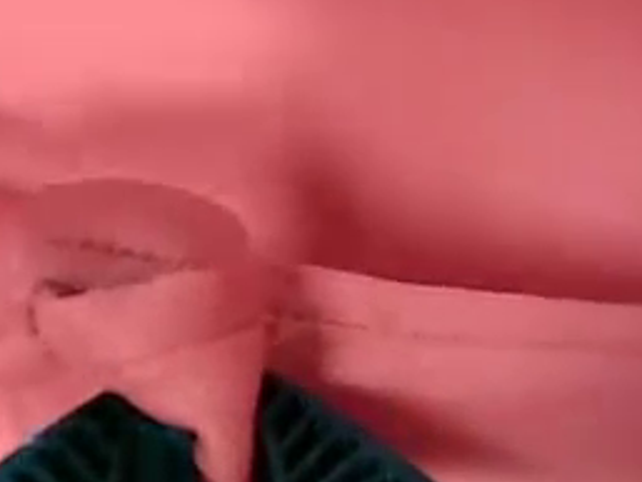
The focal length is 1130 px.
Question: From where this photo was taken, how far away is the spot at pixel (488, 53)? (Unit: inches) Digits only.
Answer: 6.2

Question: Along the viewing direction, how far away is the spot at pixel (156, 51)? (Unit: inches) Digits only.
Answer: 6.2

Question: Along the viewing direction, how far away is the spot at pixel (513, 370)? (Unit: inches) Digits only.
Answer: 6.7

Question: Could you tell me how far apart the spot at pixel (156, 51) and the spot at pixel (231, 353) really are? (Unit: inches) Digits only.
Answer: 2.0

Question: Between the spot at pixel (231, 353) and the spot at pixel (263, 8), which is nearer the lens?
Answer: spot at pixel (231, 353)

